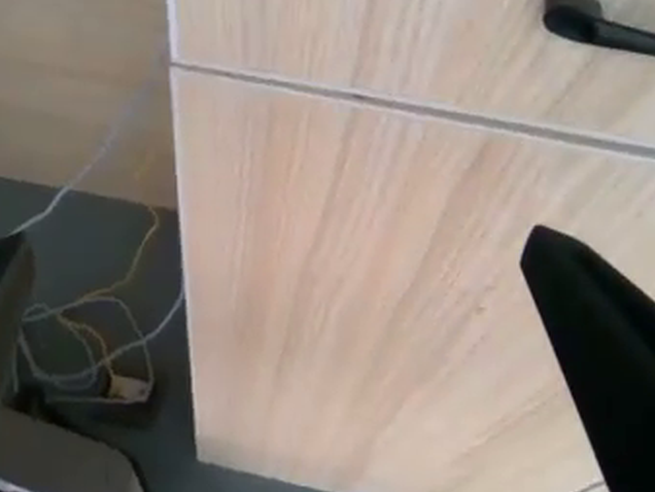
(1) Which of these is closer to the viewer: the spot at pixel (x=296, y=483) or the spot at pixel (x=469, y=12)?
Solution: The spot at pixel (x=469, y=12)
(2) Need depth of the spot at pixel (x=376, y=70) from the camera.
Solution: Roughly 32.2 cm
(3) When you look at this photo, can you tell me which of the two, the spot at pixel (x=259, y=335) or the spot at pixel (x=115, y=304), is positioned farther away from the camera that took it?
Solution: The spot at pixel (x=115, y=304)
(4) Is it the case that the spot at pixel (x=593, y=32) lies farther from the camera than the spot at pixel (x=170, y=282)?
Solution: No
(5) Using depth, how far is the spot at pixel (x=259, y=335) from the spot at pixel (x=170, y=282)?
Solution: Roughly 57.8 cm
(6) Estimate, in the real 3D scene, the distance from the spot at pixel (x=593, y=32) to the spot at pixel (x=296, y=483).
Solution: Roughly 80.8 cm
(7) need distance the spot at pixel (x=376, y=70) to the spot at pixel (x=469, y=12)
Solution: Roughly 5.2 cm
